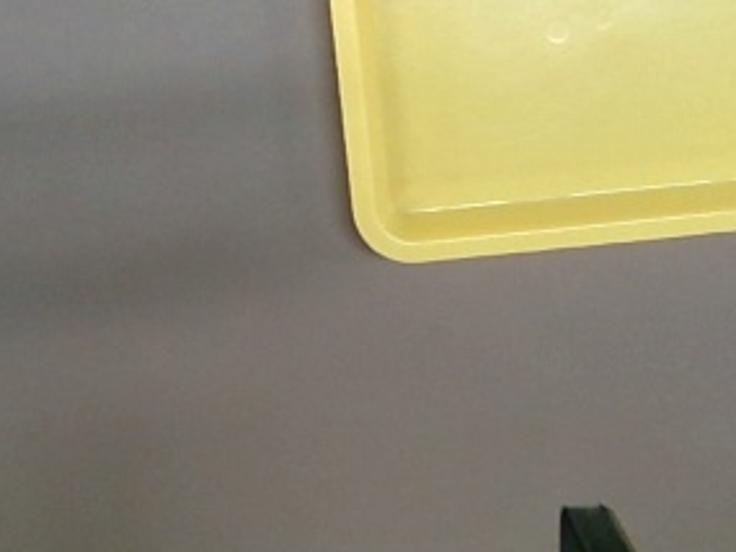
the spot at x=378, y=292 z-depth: 66 cm
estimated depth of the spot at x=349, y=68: 59 cm
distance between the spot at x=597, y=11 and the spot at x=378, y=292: 23 cm
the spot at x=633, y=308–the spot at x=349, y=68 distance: 25 cm
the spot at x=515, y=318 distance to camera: 67 cm
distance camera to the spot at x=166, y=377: 68 cm
